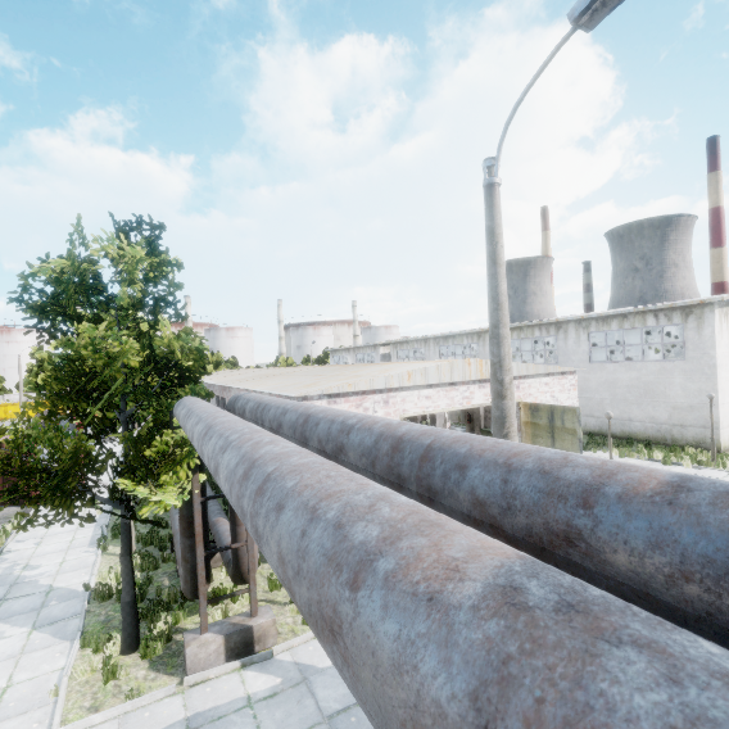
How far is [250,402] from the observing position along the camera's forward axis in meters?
7.04

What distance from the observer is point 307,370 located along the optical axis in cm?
2332

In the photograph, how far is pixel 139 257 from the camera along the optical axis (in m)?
8.27

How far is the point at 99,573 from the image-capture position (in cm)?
1241

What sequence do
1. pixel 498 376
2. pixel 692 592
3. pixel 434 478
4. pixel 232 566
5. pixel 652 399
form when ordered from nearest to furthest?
1. pixel 692 592
2. pixel 434 478
3. pixel 498 376
4. pixel 232 566
5. pixel 652 399

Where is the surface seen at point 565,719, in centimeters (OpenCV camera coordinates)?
(31, 54, 62)

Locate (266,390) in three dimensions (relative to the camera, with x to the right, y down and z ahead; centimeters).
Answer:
(-347, 95, 1458)

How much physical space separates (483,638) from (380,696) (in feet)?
1.05

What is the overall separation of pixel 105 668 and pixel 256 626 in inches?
109

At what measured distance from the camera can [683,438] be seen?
894 inches

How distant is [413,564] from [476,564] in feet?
0.55

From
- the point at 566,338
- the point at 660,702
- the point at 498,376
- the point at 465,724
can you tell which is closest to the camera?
the point at 660,702

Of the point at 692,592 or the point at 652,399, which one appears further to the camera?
the point at 652,399

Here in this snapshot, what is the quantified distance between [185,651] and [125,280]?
7.20 metres

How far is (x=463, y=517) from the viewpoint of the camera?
87.6 inches

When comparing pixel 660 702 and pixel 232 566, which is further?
pixel 232 566

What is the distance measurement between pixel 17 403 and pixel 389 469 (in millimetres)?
78753

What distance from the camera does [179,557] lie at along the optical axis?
1053cm

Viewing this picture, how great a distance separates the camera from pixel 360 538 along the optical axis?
1.28m

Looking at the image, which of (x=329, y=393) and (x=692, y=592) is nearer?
(x=692, y=592)

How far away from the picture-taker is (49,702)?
298 inches

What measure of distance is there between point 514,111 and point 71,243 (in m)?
7.99

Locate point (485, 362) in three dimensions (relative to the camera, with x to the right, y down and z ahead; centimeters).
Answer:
(444, -5, 1496)
